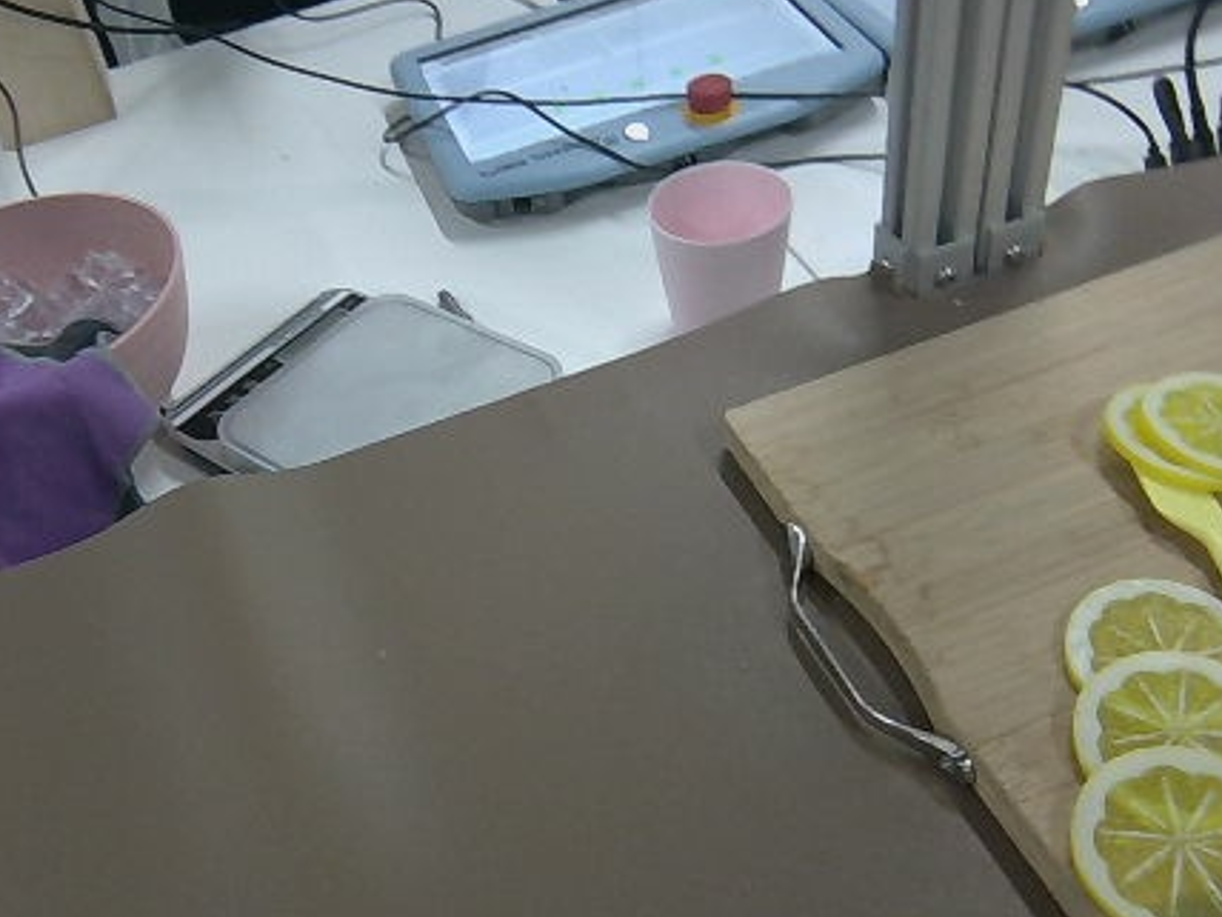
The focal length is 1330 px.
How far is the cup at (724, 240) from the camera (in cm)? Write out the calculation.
Physical size ≈ 6.6 cm
Opposite edges: (658, 254), (787, 228)
Apparent size = √((787 - 658)² + (254 - 228)²) = 132 px
Distance from the camera = focal length · physical size / apparent size = 1330 · 6.6 / 132 = 66.5 cm
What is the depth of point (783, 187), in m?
0.692
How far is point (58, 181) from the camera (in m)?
1.000
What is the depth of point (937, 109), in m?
0.516
